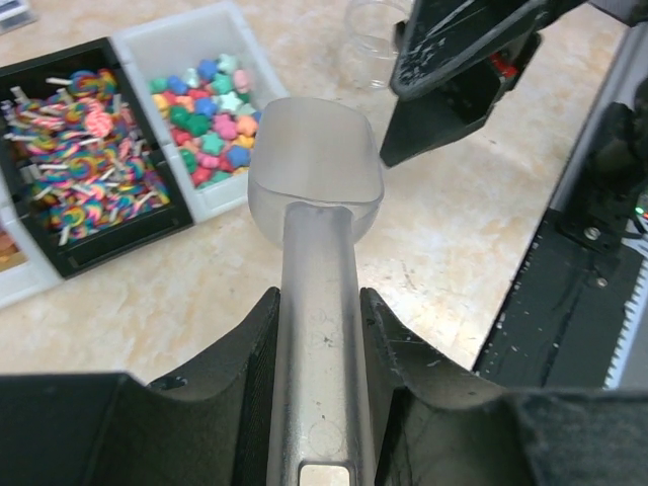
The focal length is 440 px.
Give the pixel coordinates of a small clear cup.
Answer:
[373,39]

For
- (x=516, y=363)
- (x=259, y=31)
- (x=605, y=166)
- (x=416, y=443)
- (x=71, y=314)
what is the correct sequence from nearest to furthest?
(x=416, y=443) → (x=71, y=314) → (x=516, y=363) → (x=605, y=166) → (x=259, y=31)

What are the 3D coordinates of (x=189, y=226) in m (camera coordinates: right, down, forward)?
(-0.122, -0.015, 0.398)

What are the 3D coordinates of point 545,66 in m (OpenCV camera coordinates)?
(0.280, -0.224, 0.550)

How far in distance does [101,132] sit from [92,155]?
2.4cm

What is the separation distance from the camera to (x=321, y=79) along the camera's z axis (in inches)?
19.71

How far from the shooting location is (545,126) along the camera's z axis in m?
0.519

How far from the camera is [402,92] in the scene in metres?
0.219

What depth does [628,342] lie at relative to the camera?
1.442 ft

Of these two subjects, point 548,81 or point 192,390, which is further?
point 548,81

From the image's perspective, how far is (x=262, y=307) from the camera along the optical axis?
12.6 centimetres

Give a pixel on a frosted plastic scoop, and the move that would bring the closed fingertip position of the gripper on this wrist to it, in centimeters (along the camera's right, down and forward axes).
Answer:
[316, 167], offset (-0.3, -5.0, 2.8)

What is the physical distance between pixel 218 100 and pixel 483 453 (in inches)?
17.82

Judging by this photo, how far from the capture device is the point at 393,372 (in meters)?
0.083

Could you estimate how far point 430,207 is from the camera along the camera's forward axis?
46.6cm

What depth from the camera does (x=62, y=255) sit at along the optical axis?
358 millimetres

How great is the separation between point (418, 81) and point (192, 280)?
281 millimetres

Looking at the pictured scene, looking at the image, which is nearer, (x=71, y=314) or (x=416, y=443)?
(x=416, y=443)

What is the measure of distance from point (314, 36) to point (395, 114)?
27.3 centimetres
